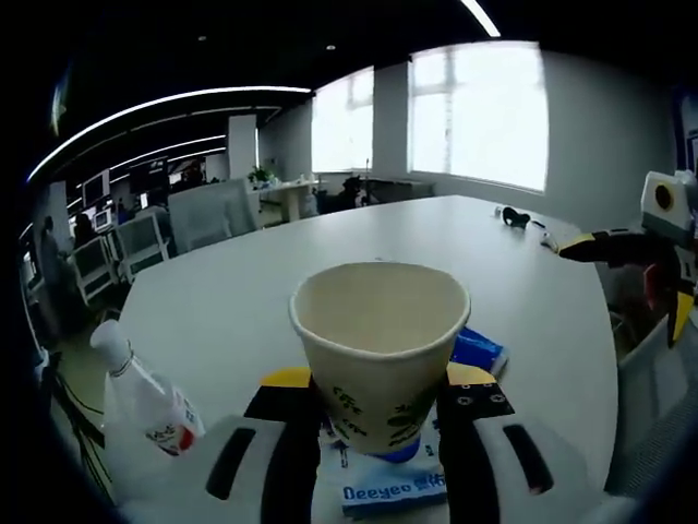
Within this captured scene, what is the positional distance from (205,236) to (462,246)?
1.10 m

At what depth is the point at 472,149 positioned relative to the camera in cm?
212.4

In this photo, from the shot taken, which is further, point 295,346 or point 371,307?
point 295,346

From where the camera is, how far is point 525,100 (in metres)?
1.47

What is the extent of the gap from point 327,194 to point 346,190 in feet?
0.84

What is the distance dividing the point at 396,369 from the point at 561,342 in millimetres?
399

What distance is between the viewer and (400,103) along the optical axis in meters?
2.44

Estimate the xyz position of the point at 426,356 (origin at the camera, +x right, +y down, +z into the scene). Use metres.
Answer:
(0.018, 0.028, 0.069)

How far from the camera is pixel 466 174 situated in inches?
90.31

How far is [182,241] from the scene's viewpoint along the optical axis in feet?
2.62

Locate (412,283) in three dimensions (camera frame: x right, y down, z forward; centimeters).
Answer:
(2.1, 0.7, 11.5)

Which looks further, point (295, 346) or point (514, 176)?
point (514, 176)

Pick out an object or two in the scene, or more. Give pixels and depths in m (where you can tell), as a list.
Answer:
- clear water bottle (144, 396)
- paper cup (380, 349)
- white table (251, 295): 0.437 m
- small blue packet (481, 352): 0.252 m

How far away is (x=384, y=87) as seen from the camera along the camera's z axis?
2491mm

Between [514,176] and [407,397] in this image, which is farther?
[514,176]

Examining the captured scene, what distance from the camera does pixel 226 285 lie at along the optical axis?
0.47 metres

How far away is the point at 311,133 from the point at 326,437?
4791 millimetres

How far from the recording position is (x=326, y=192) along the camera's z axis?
8.892 feet
